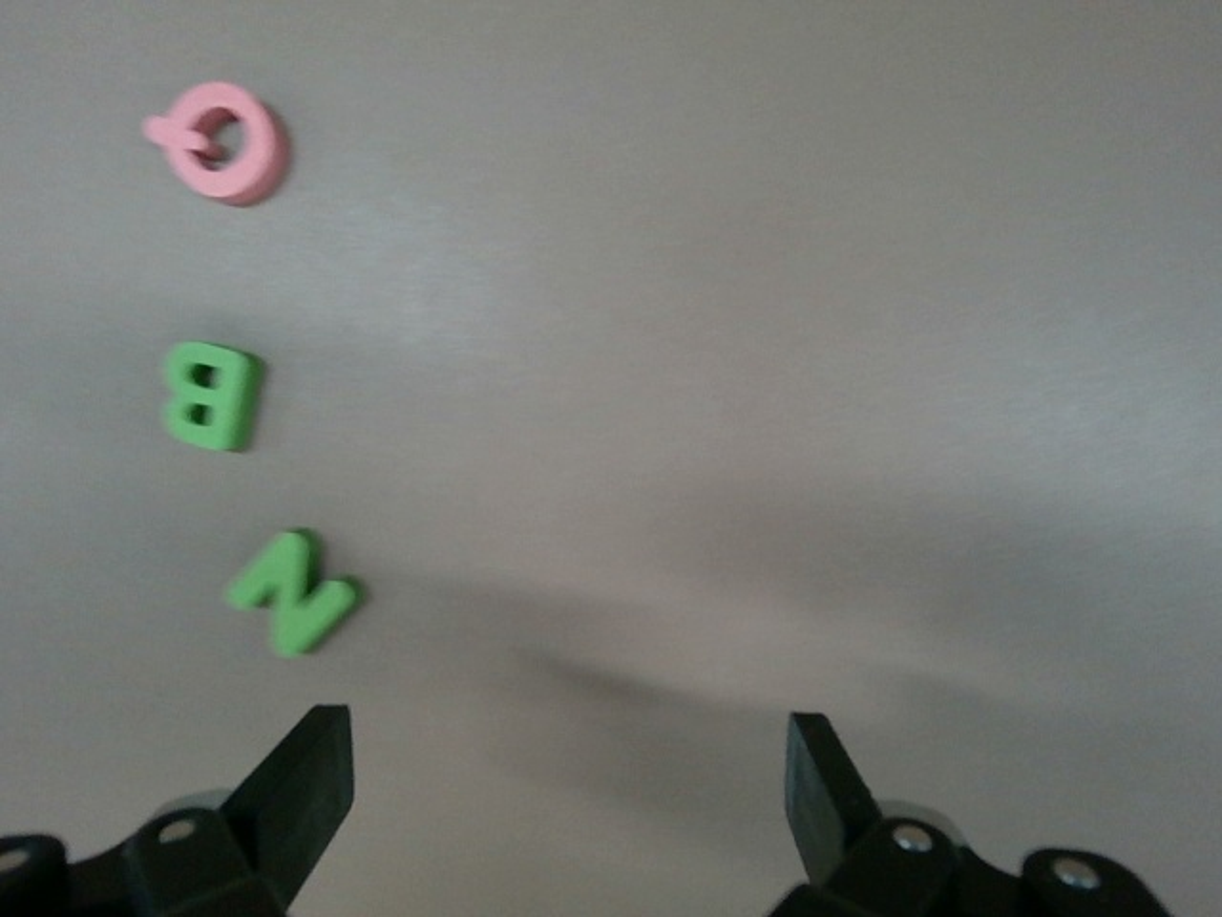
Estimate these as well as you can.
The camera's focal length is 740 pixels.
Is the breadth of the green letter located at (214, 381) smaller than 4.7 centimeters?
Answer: Yes
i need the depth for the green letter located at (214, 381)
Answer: ~22.8 centimeters
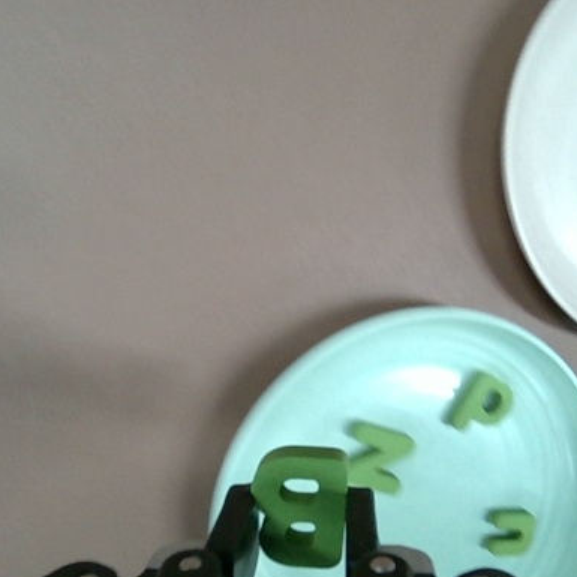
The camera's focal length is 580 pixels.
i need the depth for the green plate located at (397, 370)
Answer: ~27.5 centimeters
